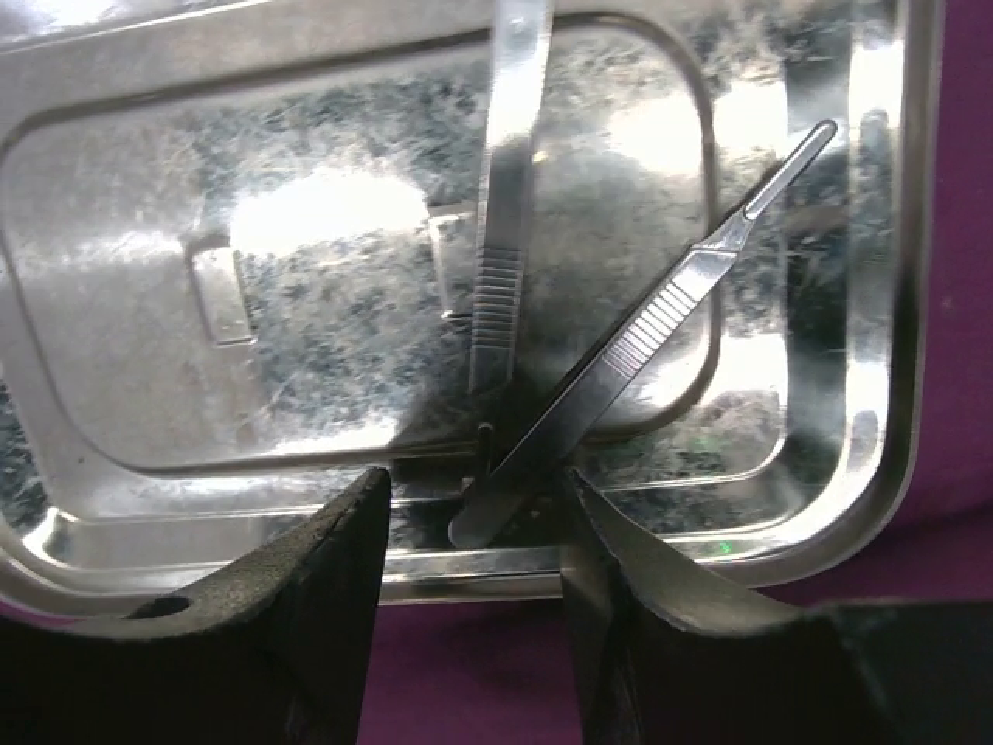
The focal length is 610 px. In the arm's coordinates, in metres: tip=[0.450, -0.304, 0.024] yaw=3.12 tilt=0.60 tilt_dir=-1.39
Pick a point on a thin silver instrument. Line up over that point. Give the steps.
Thin silver instrument: pixel (591, 387)
Where the gripper would land: (473, 476)
Gap right in the picture: about 0.027 m
Gap up in the picture: about 0.025 m
Picture right, in the arm's axes = (cos(yaw), sin(yaw)) = (cos(3.12), sin(3.12)) = (-1.000, 0.022)
Picture up, in the arm's axes = (-sin(yaw), cos(yaw)) = (-0.022, -1.000)
Move = gap right * picture right + gap up * picture up = 0.027 * (-1.000, 0.022) + 0.025 * (-0.022, -1.000) = (-0.028, -0.024) m
New position = tip + move = (0.450, -0.304) + (-0.028, -0.024) = (0.422, -0.328) m
Length of the move = sqrt((-0.028)^2 + (-0.024)^2) = 0.037 m
Lined up to begin with (within 0.02 m)? 0.037 >= 0.02, so no
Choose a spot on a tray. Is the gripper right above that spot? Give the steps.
Tray: pixel (239, 187)
Where the gripper would land: (473, 476)
Gap right in the picture: about -0.053 m
Gap up in the picture: about 0.068 m
Picture right, in the arm's axes = (cos(yaw), sin(yaw)) = (cos(3.12), sin(3.12)) = (-1.000, 0.022)
Picture up, in the arm's axes = (-sin(yaw), cos(yaw)) = (-0.022, -1.000)
Move = gap right * picture right + gap up * picture up = -0.053 * (-1.000, 0.022) + 0.068 * (-0.022, -1.000) = (0.052, -0.069) m
New position = tip + move = (0.450, -0.304) + (0.052, -0.069) = (0.502, -0.373) m
Length of the move = sqrt(0.052^2 + (-0.069)^2) = 0.086 m
Lined up (within 0.02 m)? 0.086 >= 0.02, so no
